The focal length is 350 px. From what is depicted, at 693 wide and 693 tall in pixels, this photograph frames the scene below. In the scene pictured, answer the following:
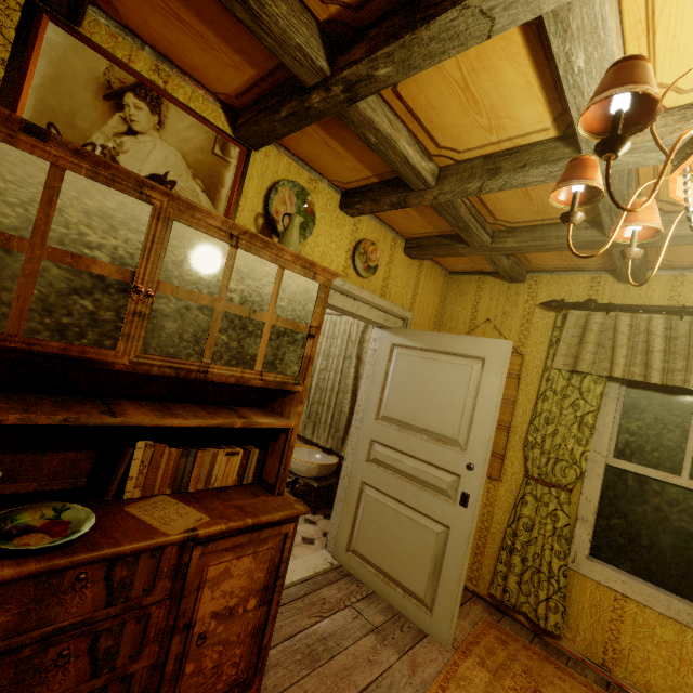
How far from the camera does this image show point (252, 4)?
114 centimetres

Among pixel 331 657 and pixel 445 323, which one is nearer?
pixel 331 657

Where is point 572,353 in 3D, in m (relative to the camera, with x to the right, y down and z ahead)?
(1.77, 0.06, 2.71)

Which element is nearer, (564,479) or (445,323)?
(564,479)

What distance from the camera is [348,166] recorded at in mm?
2160

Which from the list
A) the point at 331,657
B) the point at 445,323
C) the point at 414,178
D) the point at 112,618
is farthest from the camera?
the point at 445,323

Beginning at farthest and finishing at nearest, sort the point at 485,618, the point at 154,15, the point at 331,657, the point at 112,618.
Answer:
1. the point at 485,618
2. the point at 331,657
3. the point at 154,15
4. the point at 112,618

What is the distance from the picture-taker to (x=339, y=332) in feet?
15.0

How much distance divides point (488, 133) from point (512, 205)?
0.68m

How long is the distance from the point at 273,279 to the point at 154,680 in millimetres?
1695

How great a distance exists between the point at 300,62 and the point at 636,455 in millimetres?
3226

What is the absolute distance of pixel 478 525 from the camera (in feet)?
10.2

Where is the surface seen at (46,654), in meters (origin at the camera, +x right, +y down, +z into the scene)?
(-0.94, 0.96, 1.08)

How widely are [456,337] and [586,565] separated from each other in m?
1.92

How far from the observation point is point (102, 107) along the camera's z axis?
1.47m

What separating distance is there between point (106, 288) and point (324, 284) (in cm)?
101

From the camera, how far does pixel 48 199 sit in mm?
1021

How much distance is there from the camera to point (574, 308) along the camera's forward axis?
280 centimetres

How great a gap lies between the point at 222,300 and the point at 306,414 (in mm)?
3317

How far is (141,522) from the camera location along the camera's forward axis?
134cm

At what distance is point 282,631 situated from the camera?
7.11ft

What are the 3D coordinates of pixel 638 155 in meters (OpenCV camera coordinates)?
(1.17, -0.77, 1.39)

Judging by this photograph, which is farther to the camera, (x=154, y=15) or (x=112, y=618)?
(x=154, y=15)
